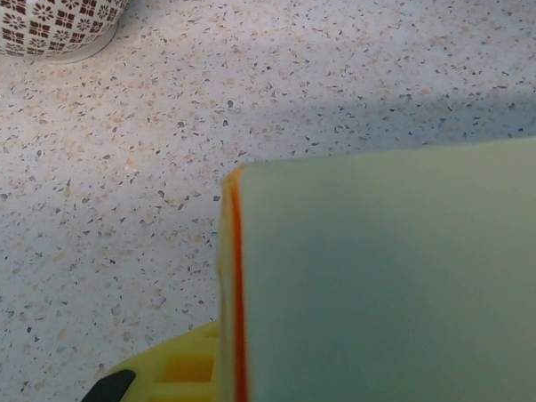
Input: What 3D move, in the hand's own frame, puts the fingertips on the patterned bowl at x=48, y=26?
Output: Left 9.1 cm, then up 7.5 cm, then forward 9.9 cm.
